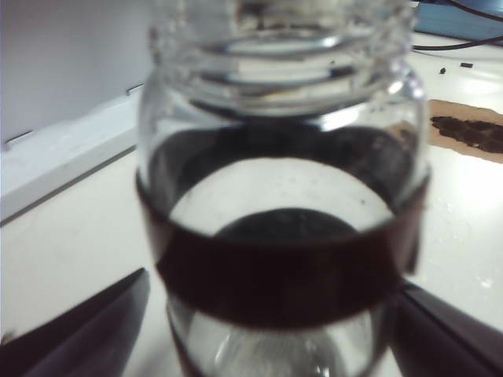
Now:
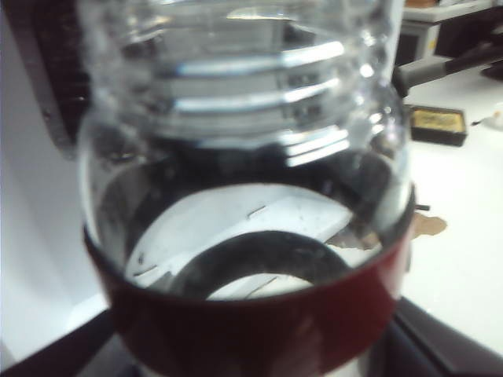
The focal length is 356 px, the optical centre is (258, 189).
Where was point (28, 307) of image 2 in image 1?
out of view
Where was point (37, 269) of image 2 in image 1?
out of view
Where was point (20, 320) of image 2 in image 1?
out of view
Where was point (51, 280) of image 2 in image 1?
out of view
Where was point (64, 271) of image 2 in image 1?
out of view
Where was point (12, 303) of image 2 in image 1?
out of view
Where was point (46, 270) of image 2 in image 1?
out of view
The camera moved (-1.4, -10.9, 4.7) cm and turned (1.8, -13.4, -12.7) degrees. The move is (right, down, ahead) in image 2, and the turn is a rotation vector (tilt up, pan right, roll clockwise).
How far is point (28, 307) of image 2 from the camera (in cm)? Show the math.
Match in image 1: out of view, so can't triangulate
Depth ≈ 17.6 cm
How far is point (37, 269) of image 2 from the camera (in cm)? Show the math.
Match in image 1: out of view, so can't triangulate
Depth ≈ 18.1 cm
